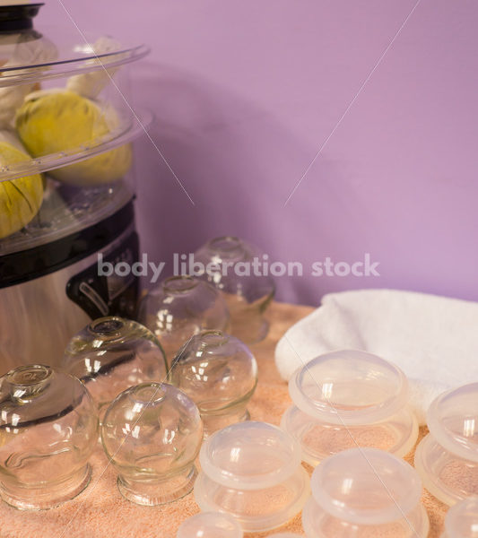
Prompt: Give me the width of the frosted silicone cup at (349, 406), please.
[A] 120 millimeters
[B] 19 millimeters
[C] 65 millimeters
[D] 35 millimeters
Response: C

Prompt: What is the maximum extent of the silicone cup rim at (352, 414)?
[A] 99 millimeters
[B] 64 millimeters
Response: B

Prompt: From where this photo was taken, how far away is the frosted silicone cup at (349, 406)?
[A] 530 millimeters
[B] 338 millimeters
Response: A

